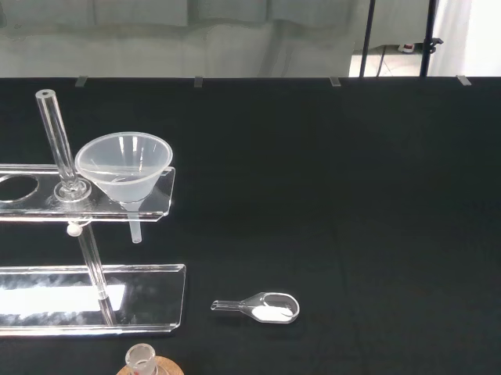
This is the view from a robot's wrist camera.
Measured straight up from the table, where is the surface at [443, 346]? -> about 0.000 m
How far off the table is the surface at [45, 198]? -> about 0.179 m
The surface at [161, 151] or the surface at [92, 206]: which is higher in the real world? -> the surface at [161, 151]
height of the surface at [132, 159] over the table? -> about 0.194 m
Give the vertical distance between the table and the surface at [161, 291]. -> about 0.000 m
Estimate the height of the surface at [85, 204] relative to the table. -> about 0.176 m
